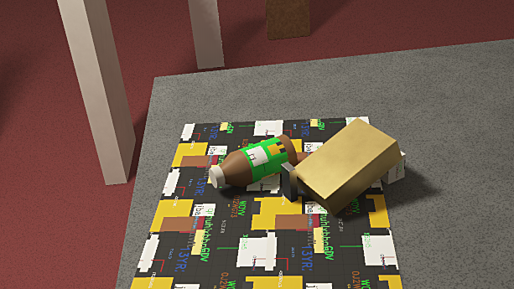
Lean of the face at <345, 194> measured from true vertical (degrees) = 0
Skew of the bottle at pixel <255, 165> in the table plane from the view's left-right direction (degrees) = 28
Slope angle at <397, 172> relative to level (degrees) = 90
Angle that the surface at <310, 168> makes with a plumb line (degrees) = 70
